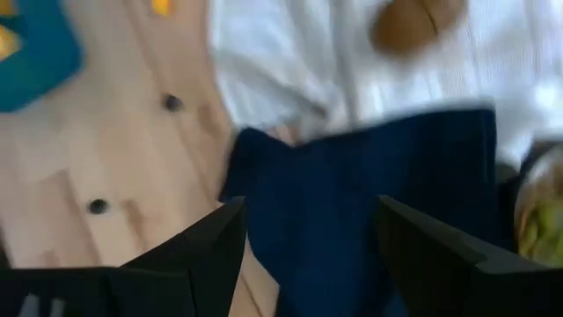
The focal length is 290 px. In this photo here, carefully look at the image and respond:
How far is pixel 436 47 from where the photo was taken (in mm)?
221

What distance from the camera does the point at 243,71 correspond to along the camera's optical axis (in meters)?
0.257

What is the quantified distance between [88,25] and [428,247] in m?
0.354

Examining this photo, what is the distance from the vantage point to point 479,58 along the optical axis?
0.701 ft

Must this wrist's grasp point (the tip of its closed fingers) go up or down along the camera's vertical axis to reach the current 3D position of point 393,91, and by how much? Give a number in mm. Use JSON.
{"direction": "up", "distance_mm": 70}

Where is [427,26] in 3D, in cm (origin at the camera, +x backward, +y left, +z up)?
(-19.2, -9.5, 8.9)

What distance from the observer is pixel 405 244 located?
0.268 ft

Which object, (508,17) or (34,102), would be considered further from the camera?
(34,102)

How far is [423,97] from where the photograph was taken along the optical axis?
0.217 meters

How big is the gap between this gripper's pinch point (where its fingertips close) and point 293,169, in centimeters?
10.1

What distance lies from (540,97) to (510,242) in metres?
0.101

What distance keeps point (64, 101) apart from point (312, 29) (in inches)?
10.09

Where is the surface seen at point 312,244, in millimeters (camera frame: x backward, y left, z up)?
(-206, -18, -62)

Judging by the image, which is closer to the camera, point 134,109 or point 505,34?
point 505,34

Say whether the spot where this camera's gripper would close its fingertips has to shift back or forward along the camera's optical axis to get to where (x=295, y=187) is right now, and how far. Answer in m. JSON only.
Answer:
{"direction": "forward", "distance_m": 0.098}

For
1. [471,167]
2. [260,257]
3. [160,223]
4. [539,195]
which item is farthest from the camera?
[160,223]

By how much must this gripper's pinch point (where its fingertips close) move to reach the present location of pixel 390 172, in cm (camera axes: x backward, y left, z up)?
(-10.1, -6.5, 0.8)

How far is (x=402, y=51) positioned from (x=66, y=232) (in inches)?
13.73

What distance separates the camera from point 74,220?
280 millimetres

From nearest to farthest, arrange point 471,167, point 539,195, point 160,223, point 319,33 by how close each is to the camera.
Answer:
point 539,195 → point 471,167 → point 319,33 → point 160,223

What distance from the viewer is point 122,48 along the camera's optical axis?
0.278m

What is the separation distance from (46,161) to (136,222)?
0.384ft

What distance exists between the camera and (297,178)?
208 mm

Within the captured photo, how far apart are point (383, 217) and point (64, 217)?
1.044 feet

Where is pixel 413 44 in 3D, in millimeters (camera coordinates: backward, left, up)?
(-201, -90, 81)

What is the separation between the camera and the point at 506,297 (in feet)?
0.162

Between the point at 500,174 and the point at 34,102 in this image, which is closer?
the point at 500,174
